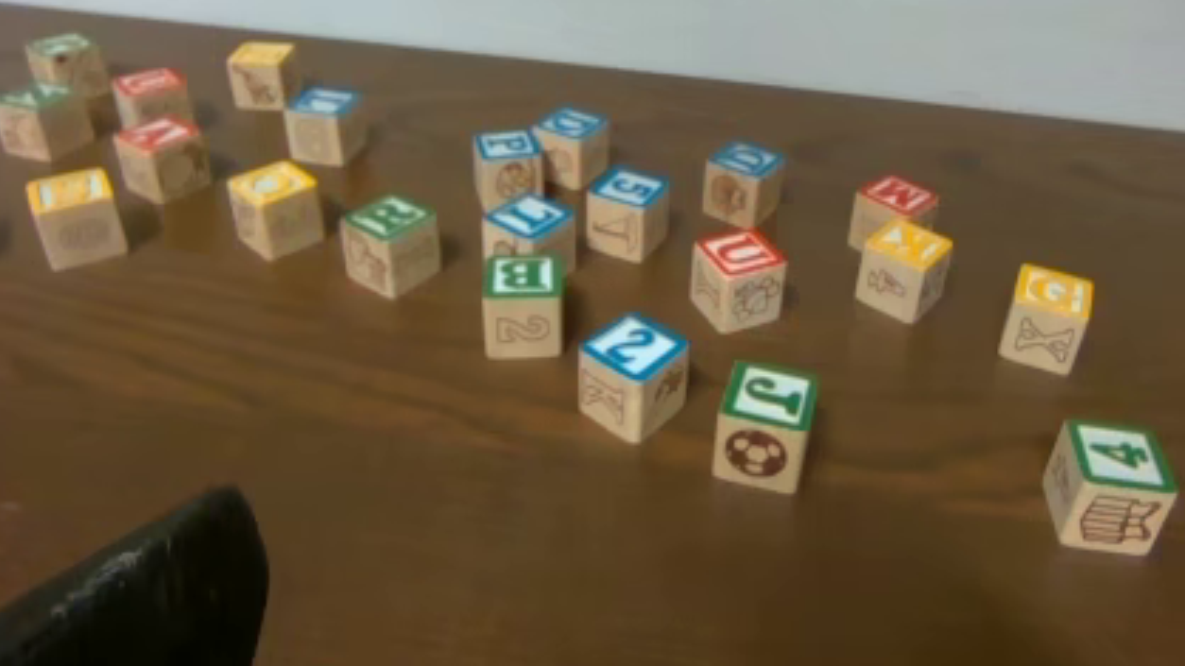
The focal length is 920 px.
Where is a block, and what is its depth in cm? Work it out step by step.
Pixel: (1109, 483)
Edge pixels: (1043, 479), (1176, 497)
Size in pixels = √((1176 - 1043)² + (497 - 479)²) = 134 px
Actual size ≈ 4.2 cm
Distance from the camera = focal length × actual size / size in pixels = 920 × 4.2 / 134 = 28.8 cm
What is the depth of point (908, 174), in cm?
52.9
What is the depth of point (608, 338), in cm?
33.8
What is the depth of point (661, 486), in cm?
31.8
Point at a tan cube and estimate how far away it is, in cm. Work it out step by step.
Pixel: (69, 199)
Edge pixels: (64, 175), (89, 262)
Size in pixels = √((89 - 64)² + (262 - 175)²) = 91 px
Actual size ≈ 4.0 cm
Distance from the camera = focal length × actual size / size in pixels = 920 × 4.0 / 91 = 40.4 cm
